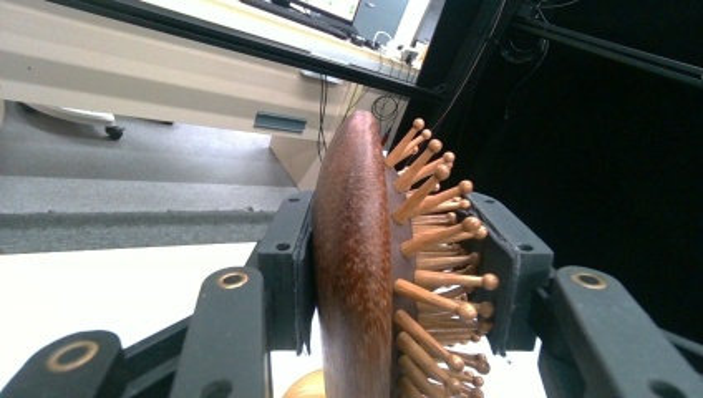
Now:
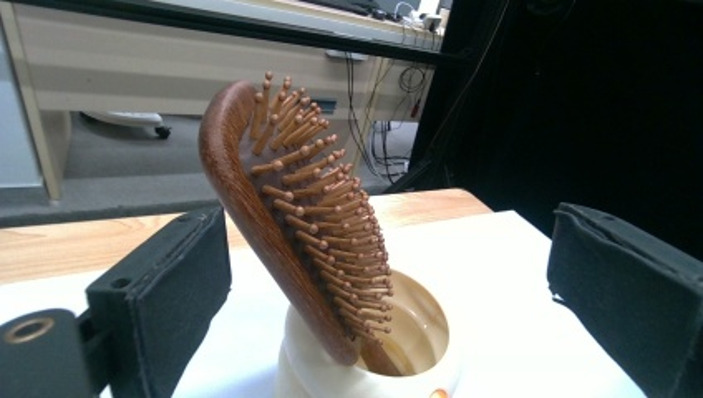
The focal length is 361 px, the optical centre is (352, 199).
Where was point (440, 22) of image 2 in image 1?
[416, 56]
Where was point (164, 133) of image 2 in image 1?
[116, 134]
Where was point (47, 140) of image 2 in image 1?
out of view
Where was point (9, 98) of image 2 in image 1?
out of view
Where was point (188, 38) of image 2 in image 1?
[153, 38]
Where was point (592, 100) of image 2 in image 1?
[556, 149]
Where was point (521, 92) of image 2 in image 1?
[489, 133]
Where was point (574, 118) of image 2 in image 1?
[538, 165]
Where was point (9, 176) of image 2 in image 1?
out of view
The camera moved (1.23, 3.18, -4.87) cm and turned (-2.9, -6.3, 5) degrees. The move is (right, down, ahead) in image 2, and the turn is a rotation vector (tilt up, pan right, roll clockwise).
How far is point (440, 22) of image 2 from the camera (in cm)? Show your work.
Match in image 1: (416, 56)
Lens distortion: small
Corrected for the turn = (416, 56) rotated by (2.9, 6.3, -5) degrees = (446, 23)
Shift in x = 446 - 440 = 6 px, too small to triangulate
Depth: about 155.4 cm
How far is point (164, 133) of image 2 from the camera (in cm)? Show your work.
Match in image 1: (116, 134)
Lens distortion: small
Corrected for the turn = (116, 134) rotated by (2.9, 6.3, -5) degrees = (162, 138)
Shift in y = 138 - 133 = 5 px, too small to triangulate
Depth: about 170.8 cm
